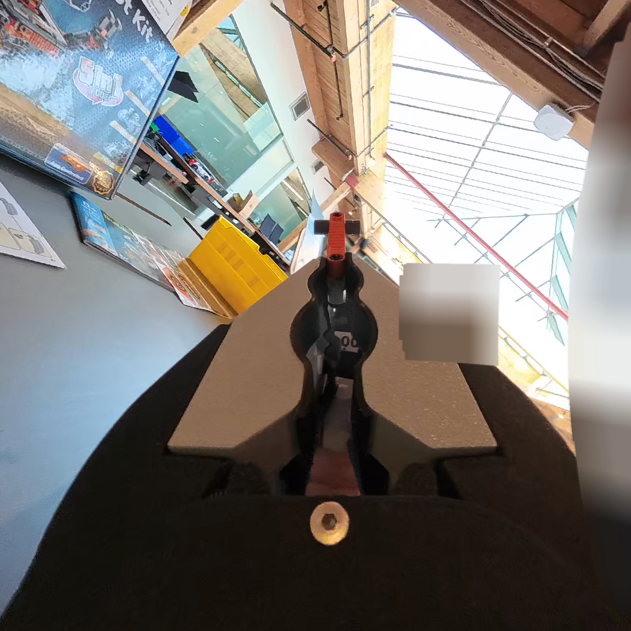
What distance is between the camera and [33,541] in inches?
5.75

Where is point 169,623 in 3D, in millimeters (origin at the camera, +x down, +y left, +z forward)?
(37, 18, 46)

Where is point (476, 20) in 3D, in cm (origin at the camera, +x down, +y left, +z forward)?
(-214.2, -117.0, 217.6)

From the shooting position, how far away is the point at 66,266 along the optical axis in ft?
1.004

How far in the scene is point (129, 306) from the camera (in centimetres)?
34.1

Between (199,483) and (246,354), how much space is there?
0.032 m

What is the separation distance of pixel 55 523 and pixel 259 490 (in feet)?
0.107

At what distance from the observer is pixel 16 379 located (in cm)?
19.1

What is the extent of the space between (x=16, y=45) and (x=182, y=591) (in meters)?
0.441

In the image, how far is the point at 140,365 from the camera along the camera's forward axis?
0.934ft

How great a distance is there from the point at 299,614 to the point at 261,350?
54 mm

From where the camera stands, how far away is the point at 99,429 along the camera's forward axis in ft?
0.683

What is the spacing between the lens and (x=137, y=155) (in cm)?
204.4

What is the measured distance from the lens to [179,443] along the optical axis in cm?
7.0

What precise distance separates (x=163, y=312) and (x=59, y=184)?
224 millimetres

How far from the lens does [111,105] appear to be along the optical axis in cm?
39.4

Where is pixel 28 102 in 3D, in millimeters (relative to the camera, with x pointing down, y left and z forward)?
(-204, 270, 323)

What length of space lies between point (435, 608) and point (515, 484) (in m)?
0.025
